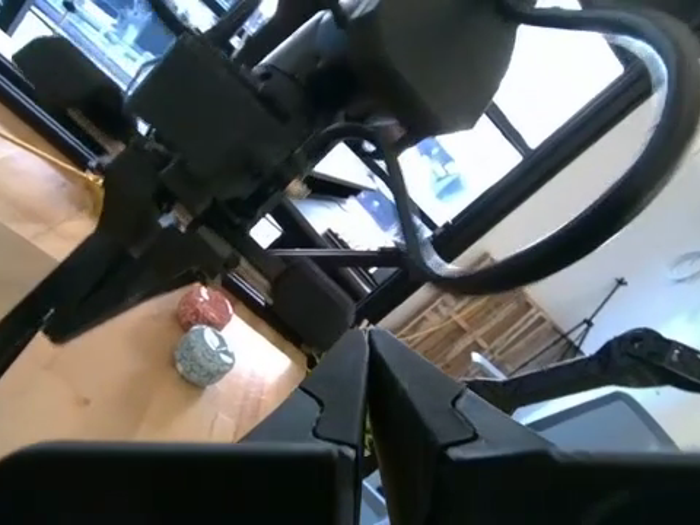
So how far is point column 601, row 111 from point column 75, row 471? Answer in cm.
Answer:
approximately 69.0 cm
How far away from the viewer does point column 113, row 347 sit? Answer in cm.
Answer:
approximately 44.1 cm
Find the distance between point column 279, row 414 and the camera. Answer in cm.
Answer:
approximately 6.5 cm
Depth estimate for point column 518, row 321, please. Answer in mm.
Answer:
approximately 3675 mm
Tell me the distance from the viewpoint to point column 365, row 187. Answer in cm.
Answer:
approximately 145.4 cm
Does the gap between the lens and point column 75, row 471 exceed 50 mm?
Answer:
nope
